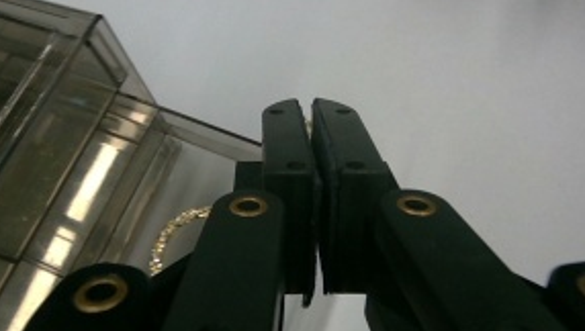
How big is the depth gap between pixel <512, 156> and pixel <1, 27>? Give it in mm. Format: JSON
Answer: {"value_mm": 76}
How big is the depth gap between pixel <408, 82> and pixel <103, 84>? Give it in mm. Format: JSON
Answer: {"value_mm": 91}
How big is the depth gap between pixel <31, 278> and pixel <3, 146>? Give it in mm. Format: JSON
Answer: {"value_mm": 31}
